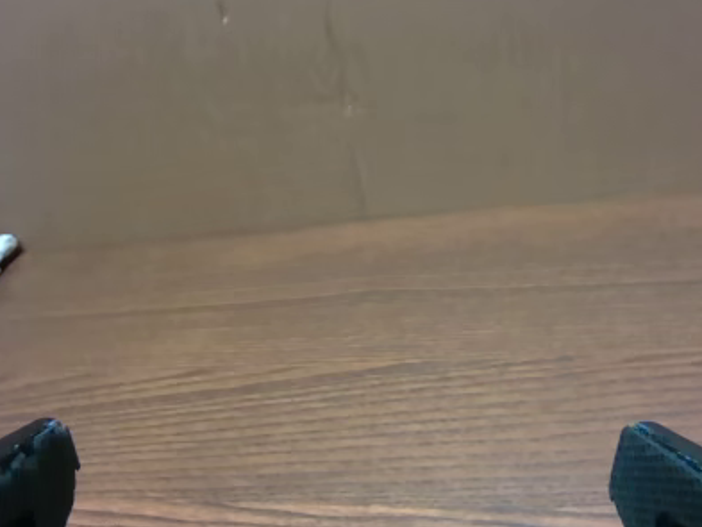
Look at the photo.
[request] What's the camera depth reading for the point at column 686, row 376, in centimeters? No need to be exact. Tell me briefly.
[reply] Its depth is about 35 cm.
[request] How far is the point at column 686, row 376 away from the point at column 388, row 433, in centimeters? No need to be exact. Tell me briefly.
[reply] That's roughly 18 cm.
[request] camera to the point at column 388, row 433 distance pls
Give it in centimeters. No need to be exact. Tell me briefly.
[reply] 36 cm from the camera.
